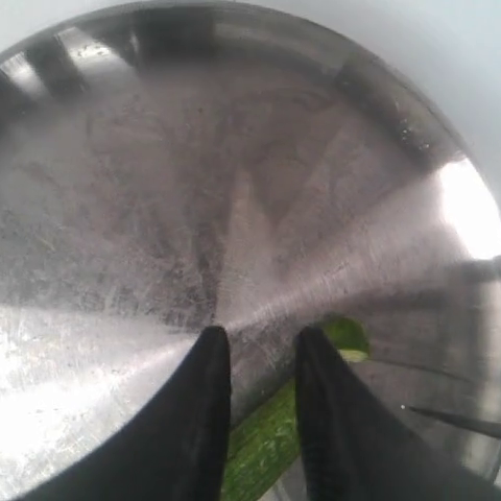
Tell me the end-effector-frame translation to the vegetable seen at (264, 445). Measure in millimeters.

Right: 1 mm, then down: 69 mm, then forward: 48 mm.

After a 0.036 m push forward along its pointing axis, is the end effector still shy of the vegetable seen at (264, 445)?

Yes.

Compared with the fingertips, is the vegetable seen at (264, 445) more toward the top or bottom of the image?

Bottom.

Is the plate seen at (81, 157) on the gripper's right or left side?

Left.

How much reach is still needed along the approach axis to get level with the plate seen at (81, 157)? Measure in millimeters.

100 mm.

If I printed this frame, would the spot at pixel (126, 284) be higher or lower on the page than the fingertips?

Higher.

